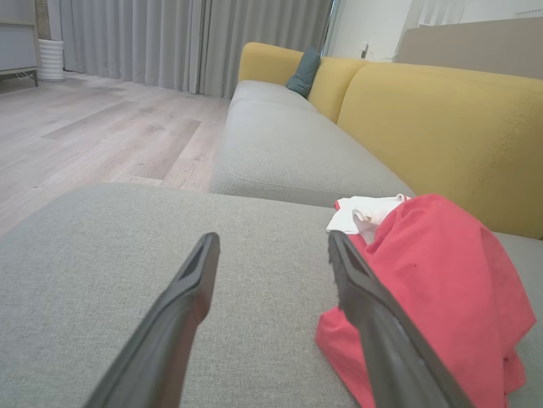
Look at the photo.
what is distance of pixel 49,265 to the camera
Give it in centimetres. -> Estimated at 27.3 cm.
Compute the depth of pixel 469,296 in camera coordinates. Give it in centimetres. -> Roughly 21.2 cm.
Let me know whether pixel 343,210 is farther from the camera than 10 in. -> Yes
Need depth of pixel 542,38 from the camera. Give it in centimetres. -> Roughly 83.0 cm.
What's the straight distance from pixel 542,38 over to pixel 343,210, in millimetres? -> Around 1007 mm, point to point.
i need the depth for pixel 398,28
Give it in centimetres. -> Pixel 398,28 sits about 170.9 cm away.
